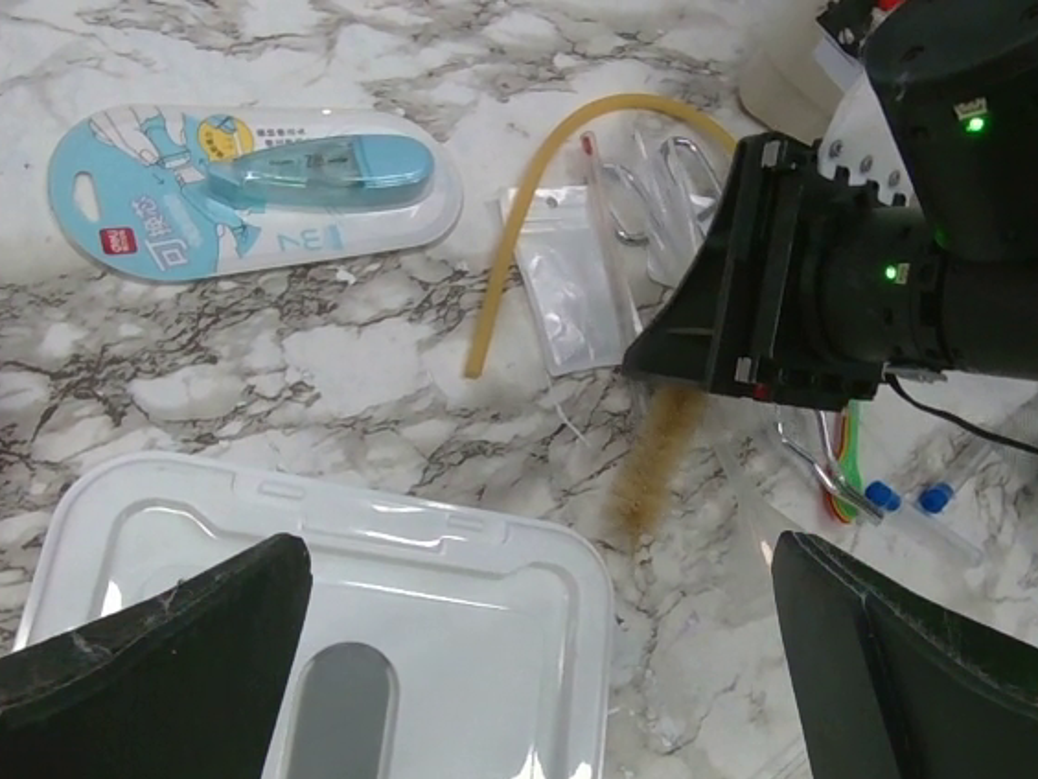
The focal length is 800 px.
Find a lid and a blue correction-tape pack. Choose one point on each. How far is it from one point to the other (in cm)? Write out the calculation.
Lid: pixel (431, 768), depth ≈ 29.7 cm
Blue correction-tape pack: pixel (199, 192), depth ≈ 33.2 cm
Offset across the image ≈ 25.0 cm
Depth offset = 33.2 - 29.7 = 3.5 cm
Total distance = sqrt(offset across the image^2 + depth offset^2) = sqrt(25.0^2 + 3.5^2) = 25.2 cm
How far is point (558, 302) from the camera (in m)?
0.389
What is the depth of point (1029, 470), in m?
0.506
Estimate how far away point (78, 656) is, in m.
0.087
